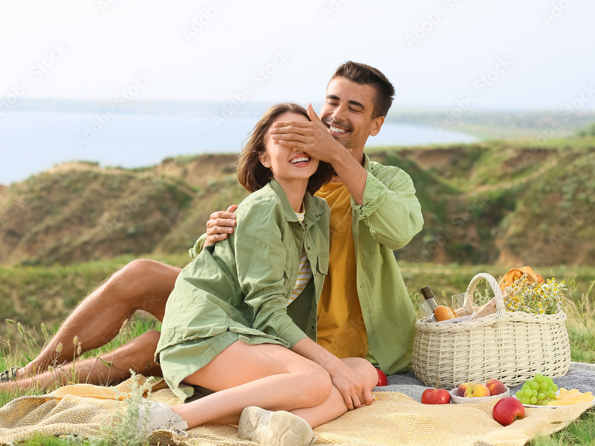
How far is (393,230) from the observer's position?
3.31m

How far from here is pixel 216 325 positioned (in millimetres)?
2753

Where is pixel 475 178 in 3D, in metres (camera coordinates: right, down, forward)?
(8.86, -2.20, 29.56)

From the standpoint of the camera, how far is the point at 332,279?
3.69 meters

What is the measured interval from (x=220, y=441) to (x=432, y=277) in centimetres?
1616

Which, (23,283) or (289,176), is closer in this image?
(289,176)

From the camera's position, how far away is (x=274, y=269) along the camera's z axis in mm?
2874

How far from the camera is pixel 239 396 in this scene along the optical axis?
2.59 m

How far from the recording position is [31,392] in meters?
2.97

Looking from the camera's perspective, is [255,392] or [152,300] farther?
[152,300]

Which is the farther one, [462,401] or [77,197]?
[77,197]

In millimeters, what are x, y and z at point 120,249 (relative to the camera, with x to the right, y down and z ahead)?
(-8200, 1242, 27348)

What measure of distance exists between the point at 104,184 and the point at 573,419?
28.7 metres

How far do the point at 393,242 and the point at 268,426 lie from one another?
138 centimetres

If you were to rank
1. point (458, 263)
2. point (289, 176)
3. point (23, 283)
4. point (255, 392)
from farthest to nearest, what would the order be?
1. point (458, 263)
2. point (23, 283)
3. point (289, 176)
4. point (255, 392)

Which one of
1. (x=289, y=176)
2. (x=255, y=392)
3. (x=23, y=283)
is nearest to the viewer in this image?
(x=255, y=392)

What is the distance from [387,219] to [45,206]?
27.3 metres

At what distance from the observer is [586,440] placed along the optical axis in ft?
8.82

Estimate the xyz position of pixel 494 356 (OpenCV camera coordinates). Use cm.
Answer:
(113, 77, 341)

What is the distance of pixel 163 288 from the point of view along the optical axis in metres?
3.39

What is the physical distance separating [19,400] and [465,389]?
7.43 ft

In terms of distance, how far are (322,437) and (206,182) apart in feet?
91.1

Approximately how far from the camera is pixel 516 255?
1019 inches
